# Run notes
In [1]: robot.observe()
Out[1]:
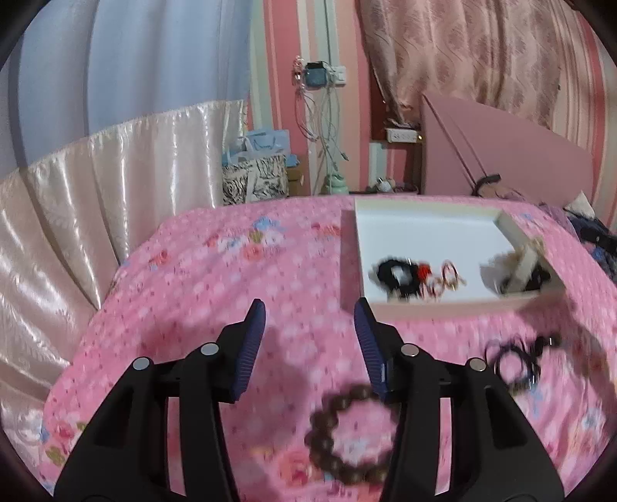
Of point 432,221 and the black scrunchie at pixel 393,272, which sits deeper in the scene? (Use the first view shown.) point 432,221
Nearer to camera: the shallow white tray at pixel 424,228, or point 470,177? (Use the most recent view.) the shallow white tray at pixel 424,228
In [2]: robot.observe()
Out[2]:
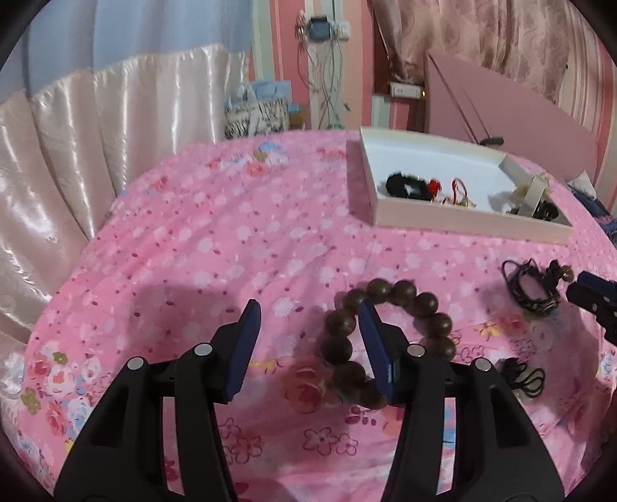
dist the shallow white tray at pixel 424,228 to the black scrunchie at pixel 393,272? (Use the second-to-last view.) 14.8 centimeters
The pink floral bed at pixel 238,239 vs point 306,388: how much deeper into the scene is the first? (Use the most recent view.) 9.4 centimeters
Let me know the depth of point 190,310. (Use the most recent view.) 16.2 centimeters
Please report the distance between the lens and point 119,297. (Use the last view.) 16.4 centimeters
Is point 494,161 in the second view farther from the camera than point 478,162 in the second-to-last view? nope
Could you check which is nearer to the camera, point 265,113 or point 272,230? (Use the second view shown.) point 272,230
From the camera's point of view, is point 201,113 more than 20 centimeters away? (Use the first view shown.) yep
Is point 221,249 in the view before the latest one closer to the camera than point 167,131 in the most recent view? yep
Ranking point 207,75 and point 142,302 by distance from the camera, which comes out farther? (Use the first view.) point 207,75
